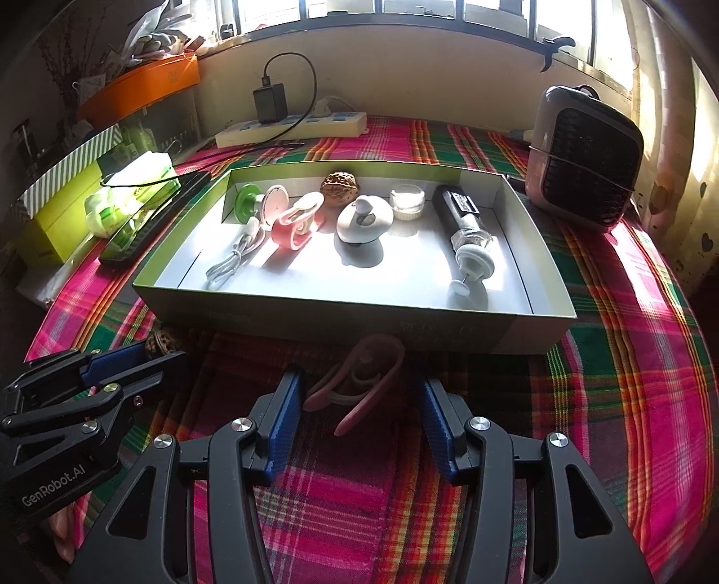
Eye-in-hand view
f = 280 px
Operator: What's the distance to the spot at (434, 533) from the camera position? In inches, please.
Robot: approx. 3.1 in
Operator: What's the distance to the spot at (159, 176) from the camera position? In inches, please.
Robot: approx. 10.3 in
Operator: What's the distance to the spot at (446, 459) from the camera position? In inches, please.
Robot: approx. 2.7 in
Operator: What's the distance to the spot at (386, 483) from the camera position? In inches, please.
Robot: approx. 3.8 in
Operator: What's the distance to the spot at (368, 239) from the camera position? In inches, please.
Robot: approx. 6.9 in
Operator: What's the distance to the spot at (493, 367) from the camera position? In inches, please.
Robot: approx. 5.0 in
